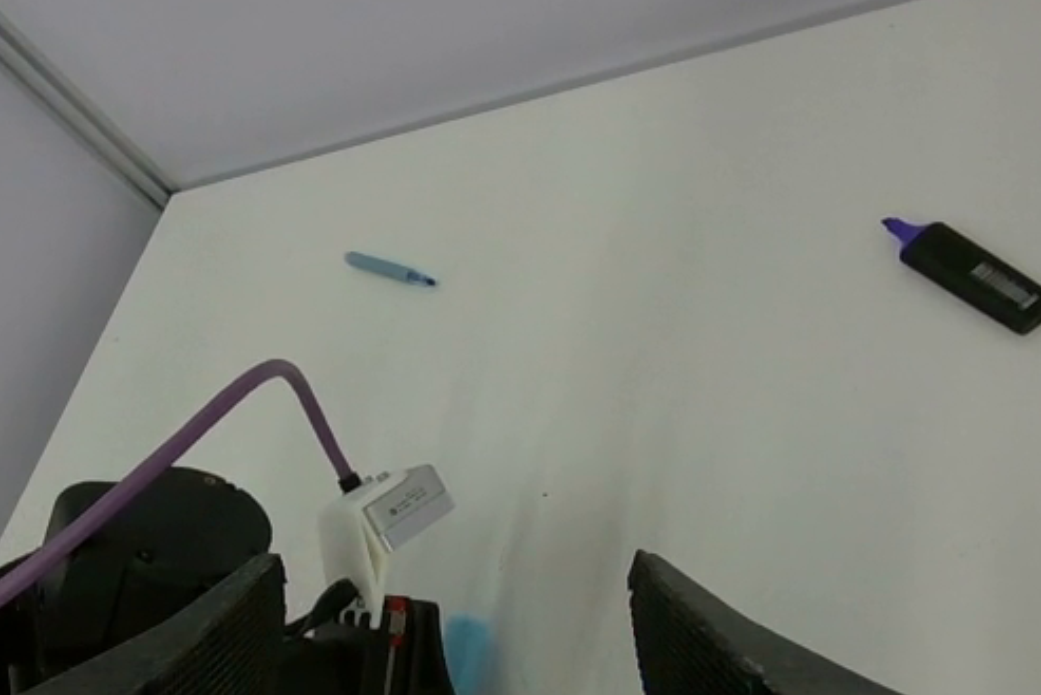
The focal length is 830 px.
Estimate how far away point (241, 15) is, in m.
0.708
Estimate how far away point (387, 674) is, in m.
0.334
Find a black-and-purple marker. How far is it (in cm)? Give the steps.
Location: (955, 263)
Edges: (952, 294), (981, 247)
Apparent size = sqrt((981 - 952)^2 + (294 - 247)^2) = 55 px
True size ≈ 2.6 cm
Distance from the camera = focal length * true size / apparent size = 830 * 2.6 / 55 = 39.2 cm
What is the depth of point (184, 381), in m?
0.718
